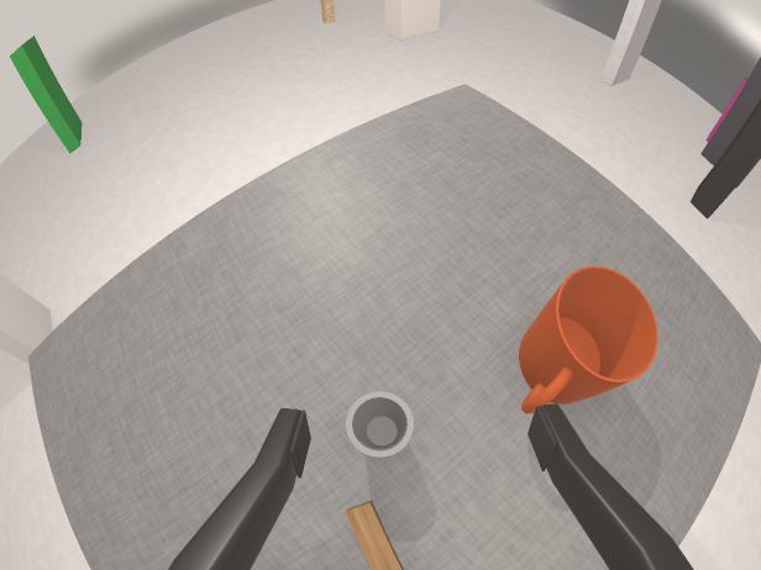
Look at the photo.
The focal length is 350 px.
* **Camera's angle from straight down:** 29 deg
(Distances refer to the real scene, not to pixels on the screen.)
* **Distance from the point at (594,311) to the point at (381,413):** 0.225 m
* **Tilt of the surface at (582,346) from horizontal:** 0 deg
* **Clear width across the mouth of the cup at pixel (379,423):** 0.039 m
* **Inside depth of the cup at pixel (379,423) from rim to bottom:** 0.055 m
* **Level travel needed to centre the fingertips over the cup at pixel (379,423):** 0.025 m
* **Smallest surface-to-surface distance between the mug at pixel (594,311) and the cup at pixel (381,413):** 0.088 m
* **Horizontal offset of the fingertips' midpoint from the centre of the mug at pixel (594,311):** 0.176 m
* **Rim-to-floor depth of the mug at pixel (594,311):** 0.091 m
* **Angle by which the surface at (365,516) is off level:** 0 deg
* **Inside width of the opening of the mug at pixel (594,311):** 0.095 m
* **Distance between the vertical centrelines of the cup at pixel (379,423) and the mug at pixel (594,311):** 0.188 m
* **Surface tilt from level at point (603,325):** 87 deg
